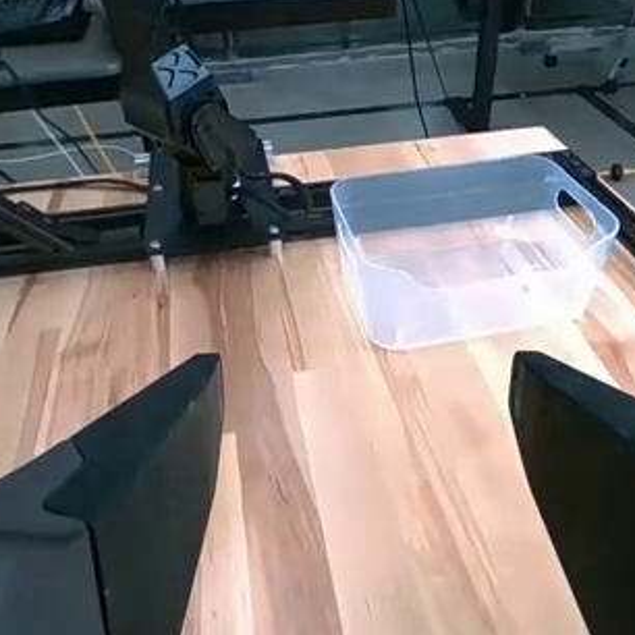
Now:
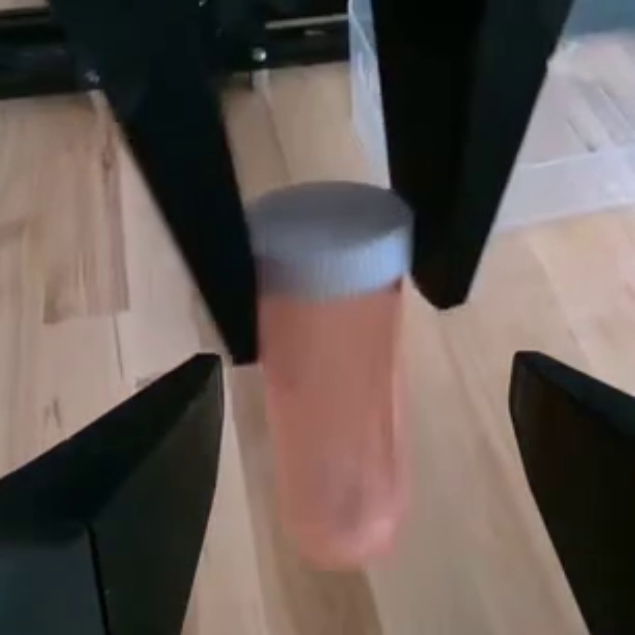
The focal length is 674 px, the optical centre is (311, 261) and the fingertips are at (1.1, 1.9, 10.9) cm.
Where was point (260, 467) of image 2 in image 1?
[253, 500]
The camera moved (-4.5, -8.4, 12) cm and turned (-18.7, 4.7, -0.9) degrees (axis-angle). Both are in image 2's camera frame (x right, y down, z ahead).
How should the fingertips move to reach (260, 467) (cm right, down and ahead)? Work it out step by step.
In image 1: (253, 500)
Lens distortion: small
With the camera's turn undone = (253, 500) rotated by (18.7, -4.7, 0.9) degrees = (199, 270)
Parallax in y = 270 - 467 = -197 px
Pixels from centre = 270 - 261 = 9 px
Depth = (focal length · move down - pixels from centre · move ahead) / parallax = (674 · (-8.4) - 9 · 12) / (-197) = (-5661.6 - 108) / (-197) = -5769.6 / (-197) = 29.3 cm
Right of the camera = (x - centre x) · depth / focal length = (260 - 311) · 29.3 / 674 = -2.2 cm
Down from the camera = (y - centre y) · depth / focal length = (467 - 261) · 29.3 / 674 = 9.0 cm
Offset = (right, down, depth) - fingertips = (-2.2, 9.0, 29.3) - (1.1, 1.9, 10.9) = (-3.3, 7.1, 18.4) cm
Between the fingers? no
